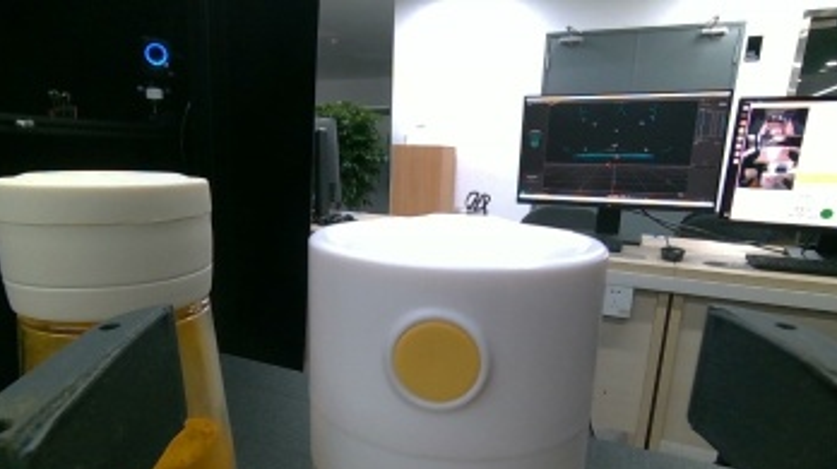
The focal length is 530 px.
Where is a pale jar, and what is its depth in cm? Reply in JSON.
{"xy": [453, 398], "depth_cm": 9.3}
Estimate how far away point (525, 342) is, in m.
0.092
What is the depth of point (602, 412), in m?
1.461
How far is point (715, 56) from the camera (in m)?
2.692
